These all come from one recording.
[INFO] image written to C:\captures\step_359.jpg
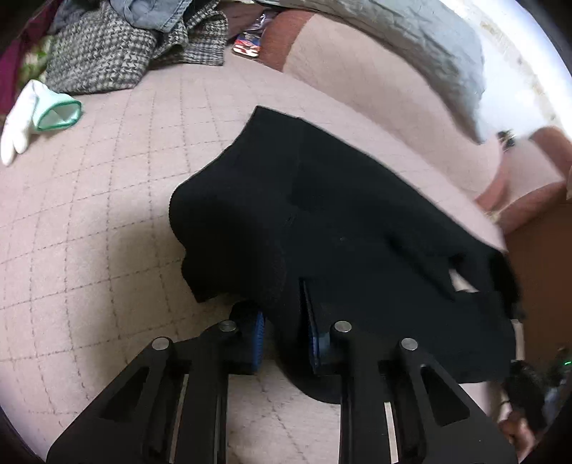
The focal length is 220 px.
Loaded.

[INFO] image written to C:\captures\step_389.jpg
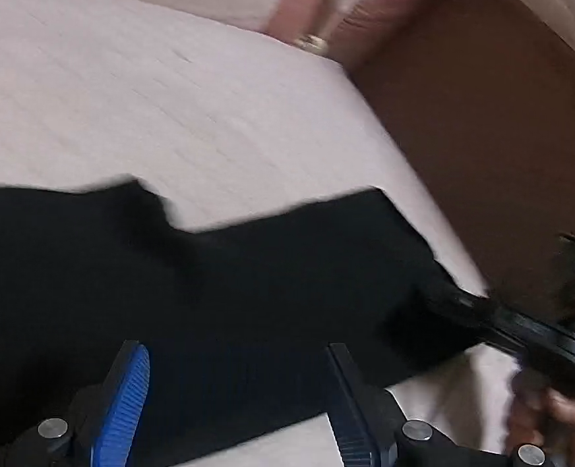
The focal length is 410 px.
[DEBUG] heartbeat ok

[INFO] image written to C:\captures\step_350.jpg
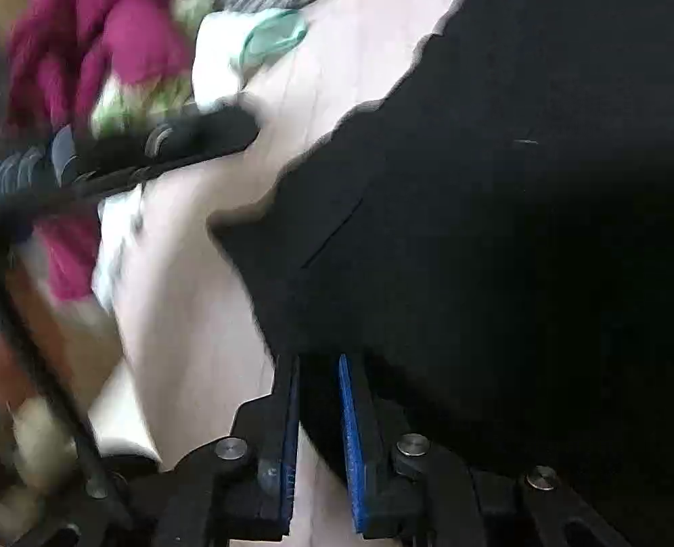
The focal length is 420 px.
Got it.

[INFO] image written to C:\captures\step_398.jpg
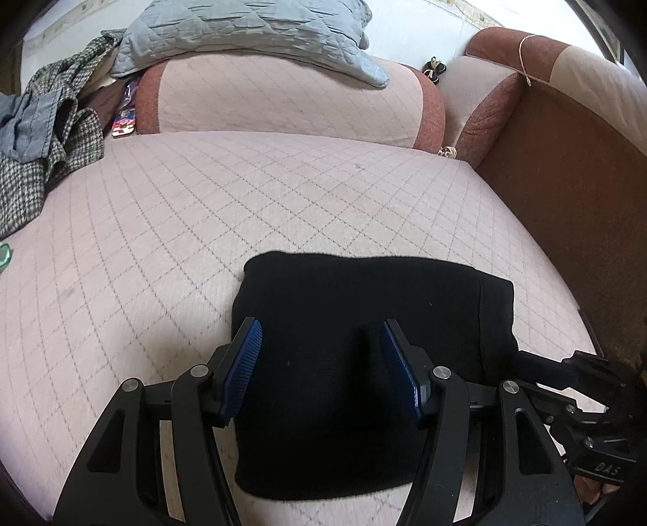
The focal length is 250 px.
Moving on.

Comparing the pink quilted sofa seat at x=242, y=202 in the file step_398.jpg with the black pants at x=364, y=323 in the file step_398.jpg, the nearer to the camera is the black pants.
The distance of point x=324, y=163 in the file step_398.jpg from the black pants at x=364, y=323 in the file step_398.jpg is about 300 mm.
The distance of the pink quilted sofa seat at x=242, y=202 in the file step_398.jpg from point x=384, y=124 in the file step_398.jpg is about 418 mm.
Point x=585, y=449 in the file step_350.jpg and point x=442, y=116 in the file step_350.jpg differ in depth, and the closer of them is point x=585, y=449 in the file step_350.jpg.
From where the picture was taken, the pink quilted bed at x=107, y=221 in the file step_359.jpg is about 112 mm away.
